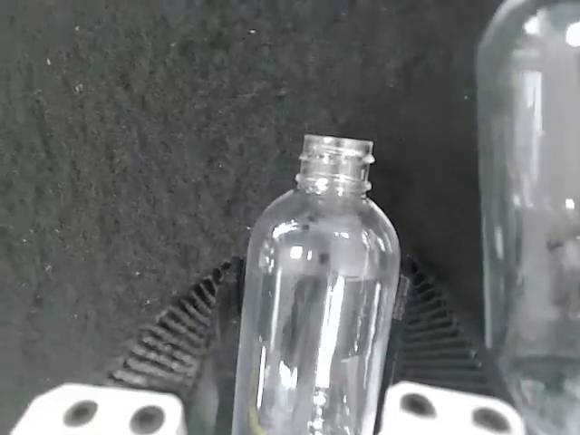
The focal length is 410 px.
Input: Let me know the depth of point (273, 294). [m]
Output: 0.114 m
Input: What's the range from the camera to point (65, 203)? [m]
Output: 0.154 m
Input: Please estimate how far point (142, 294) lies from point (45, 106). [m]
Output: 0.075 m
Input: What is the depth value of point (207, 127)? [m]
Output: 0.130 m
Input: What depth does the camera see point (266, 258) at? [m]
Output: 0.114 m
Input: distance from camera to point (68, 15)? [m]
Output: 0.132 m
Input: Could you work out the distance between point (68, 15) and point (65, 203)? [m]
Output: 0.065 m
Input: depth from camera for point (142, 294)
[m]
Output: 0.154 m
